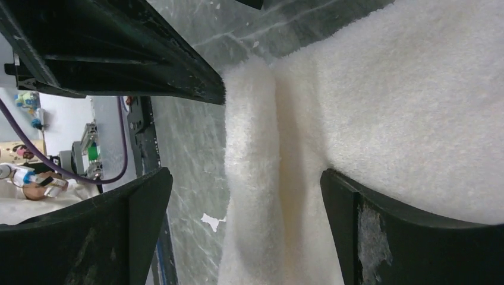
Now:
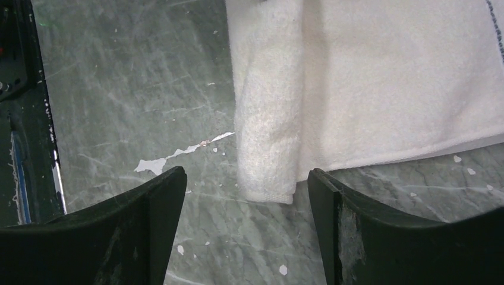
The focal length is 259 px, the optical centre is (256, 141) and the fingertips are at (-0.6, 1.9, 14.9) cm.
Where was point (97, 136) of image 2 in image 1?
[180, 180]
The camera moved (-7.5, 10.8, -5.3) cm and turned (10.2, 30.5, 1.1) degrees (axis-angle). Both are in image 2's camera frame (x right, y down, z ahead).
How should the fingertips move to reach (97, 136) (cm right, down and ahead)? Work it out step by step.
Match in image 1: (180, 180)
Lens distortion: small
Corrected for the turn = (180, 180) rotated by (-10.2, -30.5, -1.1) degrees = (-31, 262)
Shift in x = -31 − 97 = -128 px
Pixels from centre = -31 − 256 = -287 px
Depth = (focal length × move right − pixels from centre × move ahead) / shift = (259 × (-7.5) − (-287) × (-5.3)) / (-128) = (-1942.5 − 1521.1) / (-128) = -3463.6 / (-128) = 27.1 cm
Right of the camera ≈ -16.9 cm
Down from the camera ≈ -0.5 cm
From the fingertips = (right, down, depth) − fingertips = (-16.9, -0.5, 27.1) − (-0.6, 1.9, 14.9) = (-16.3, -2.4, 12.2) cm
If I closed now, would that point be between the fingertips? no
